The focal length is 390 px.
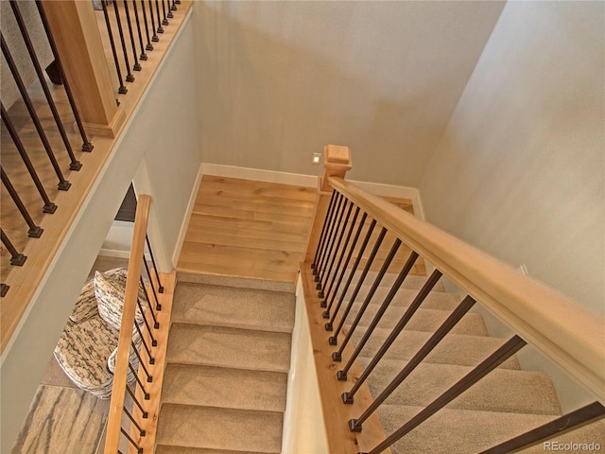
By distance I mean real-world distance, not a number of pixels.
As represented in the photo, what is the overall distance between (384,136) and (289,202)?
3.54ft

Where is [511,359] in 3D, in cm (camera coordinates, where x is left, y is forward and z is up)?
(-112, 210, -71)

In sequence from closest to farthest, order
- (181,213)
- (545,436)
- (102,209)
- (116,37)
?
(545,436)
(102,209)
(116,37)
(181,213)

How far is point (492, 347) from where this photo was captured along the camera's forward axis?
2057 millimetres

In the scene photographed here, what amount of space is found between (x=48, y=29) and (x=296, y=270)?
234 centimetres

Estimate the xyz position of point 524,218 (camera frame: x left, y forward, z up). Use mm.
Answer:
(-1281, 2279, 46)

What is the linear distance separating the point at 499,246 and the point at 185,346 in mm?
2279

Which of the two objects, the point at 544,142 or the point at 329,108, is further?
the point at 329,108

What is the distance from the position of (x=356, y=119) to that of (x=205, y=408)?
8.70ft

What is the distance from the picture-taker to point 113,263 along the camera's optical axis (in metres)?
4.05

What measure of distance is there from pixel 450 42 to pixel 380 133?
917 mm

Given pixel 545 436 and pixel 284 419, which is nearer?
pixel 545 436

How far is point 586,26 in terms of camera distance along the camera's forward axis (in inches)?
78.1

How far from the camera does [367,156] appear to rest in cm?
377

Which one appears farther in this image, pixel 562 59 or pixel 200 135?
pixel 200 135

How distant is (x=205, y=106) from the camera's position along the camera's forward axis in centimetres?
342

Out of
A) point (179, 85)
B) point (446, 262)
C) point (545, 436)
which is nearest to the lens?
point (545, 436)

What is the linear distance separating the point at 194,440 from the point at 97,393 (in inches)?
36.3

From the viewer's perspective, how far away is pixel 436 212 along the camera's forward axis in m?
3.54

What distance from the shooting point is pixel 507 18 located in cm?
274

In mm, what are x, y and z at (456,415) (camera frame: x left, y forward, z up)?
(-560, 1438, -687)

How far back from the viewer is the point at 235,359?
9.57ft

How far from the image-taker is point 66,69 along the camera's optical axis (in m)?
1.33
